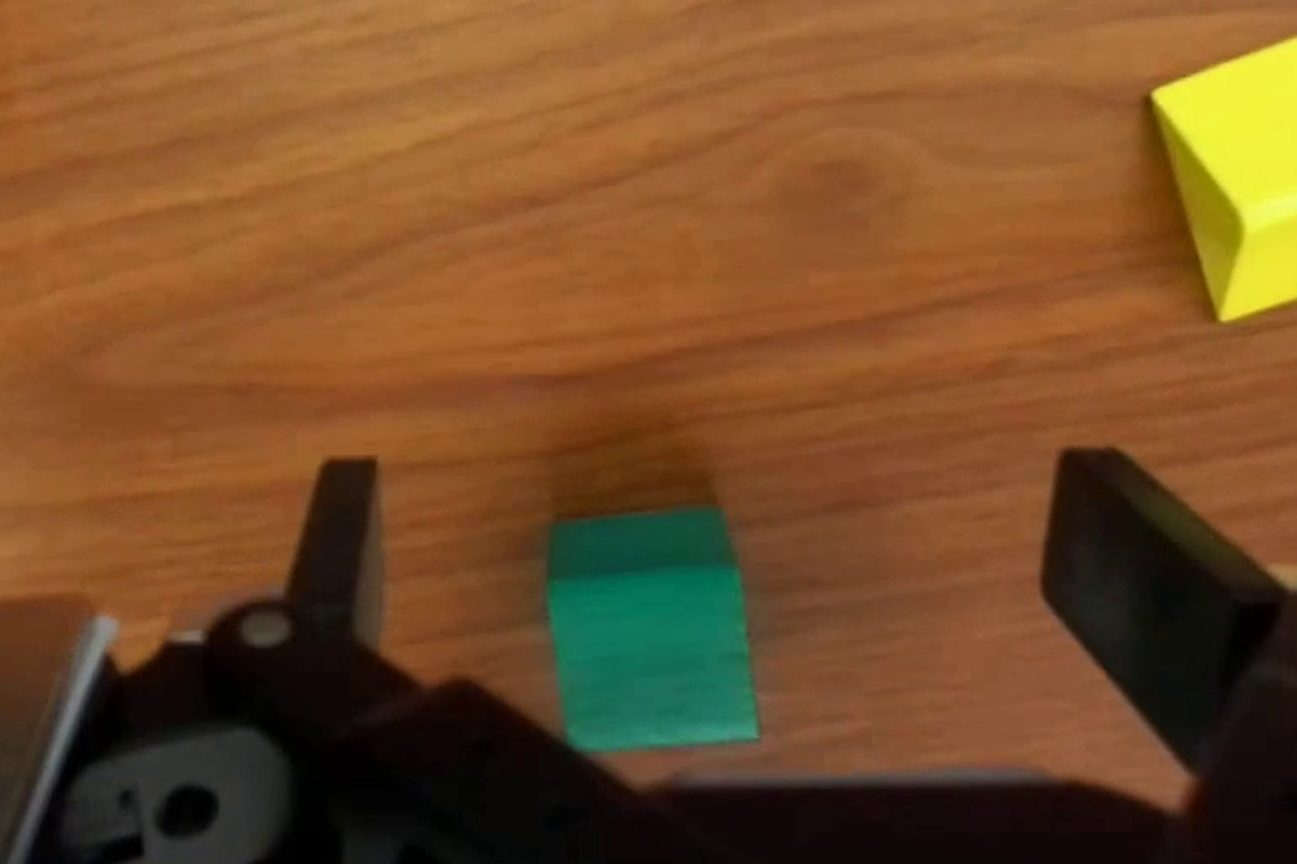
[request] How wide is the green square block where the fingers would close on it?
[reply] About 30 millimeters across.
